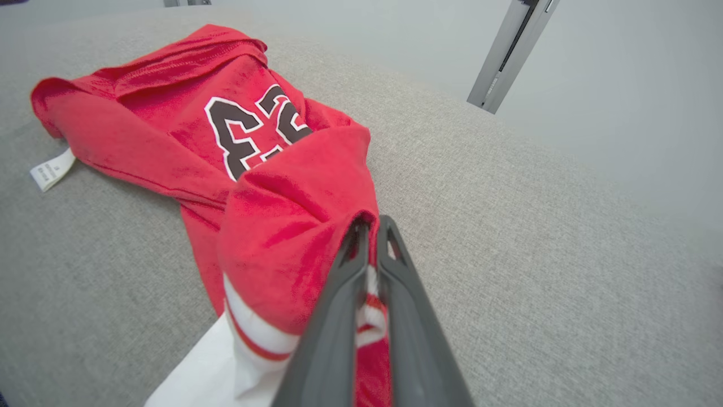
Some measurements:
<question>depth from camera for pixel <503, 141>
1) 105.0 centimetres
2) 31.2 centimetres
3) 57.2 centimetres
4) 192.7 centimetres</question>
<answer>2</answer>
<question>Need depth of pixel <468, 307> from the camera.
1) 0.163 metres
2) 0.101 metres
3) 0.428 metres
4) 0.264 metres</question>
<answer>1</answer>
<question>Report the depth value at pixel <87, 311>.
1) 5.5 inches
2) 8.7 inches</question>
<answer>1</answer>
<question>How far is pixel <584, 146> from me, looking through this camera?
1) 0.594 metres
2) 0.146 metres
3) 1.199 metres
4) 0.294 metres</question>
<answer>1</answer>
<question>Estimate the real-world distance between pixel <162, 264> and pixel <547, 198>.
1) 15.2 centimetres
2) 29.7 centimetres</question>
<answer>2</answer>
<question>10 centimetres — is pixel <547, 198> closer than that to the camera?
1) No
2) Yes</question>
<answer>1</answer>
